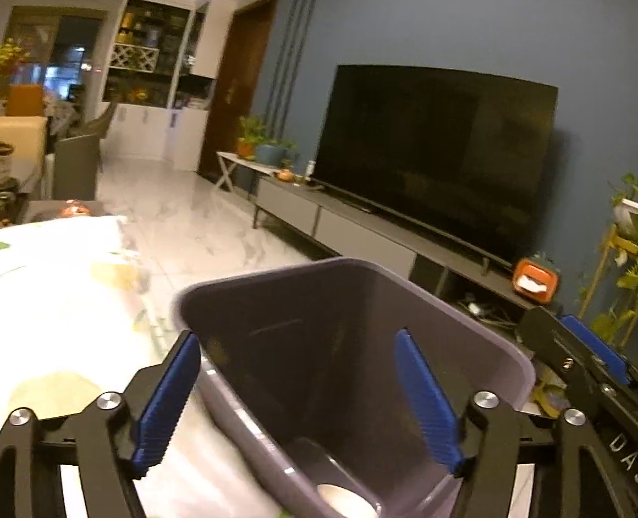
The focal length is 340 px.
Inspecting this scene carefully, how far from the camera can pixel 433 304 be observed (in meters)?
0.299

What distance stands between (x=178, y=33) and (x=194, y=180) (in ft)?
7.697

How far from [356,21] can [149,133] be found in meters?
3.306

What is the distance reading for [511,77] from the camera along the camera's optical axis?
1.181 m

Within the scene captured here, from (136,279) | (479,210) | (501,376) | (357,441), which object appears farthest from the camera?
(479,210)

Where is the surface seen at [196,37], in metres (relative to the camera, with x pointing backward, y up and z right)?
(-3.539, 2.948, -1.592)

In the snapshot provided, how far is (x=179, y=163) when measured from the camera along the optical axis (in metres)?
3.992

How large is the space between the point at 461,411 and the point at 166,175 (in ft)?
12.885

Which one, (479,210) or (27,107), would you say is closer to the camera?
(479,210)

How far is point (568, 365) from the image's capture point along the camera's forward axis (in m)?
0.102

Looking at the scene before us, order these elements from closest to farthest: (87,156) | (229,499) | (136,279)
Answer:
(229,499)
(136,279)
(87,156)

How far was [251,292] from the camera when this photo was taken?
27.6cm

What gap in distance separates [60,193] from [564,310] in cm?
264.9

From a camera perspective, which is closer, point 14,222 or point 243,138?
point 14,222

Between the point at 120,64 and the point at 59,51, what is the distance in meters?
0.959

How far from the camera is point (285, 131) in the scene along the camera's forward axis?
2696 millimetres

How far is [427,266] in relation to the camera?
133.9cm

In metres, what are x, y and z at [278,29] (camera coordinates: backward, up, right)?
(-2.707, 2.230, -0.361)

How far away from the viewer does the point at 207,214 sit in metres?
2.463

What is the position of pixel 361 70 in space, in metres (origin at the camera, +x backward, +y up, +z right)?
(-1.829, 1.155, 0.274)

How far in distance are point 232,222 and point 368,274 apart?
216.2 centimetres

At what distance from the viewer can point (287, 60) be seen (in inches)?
103.11
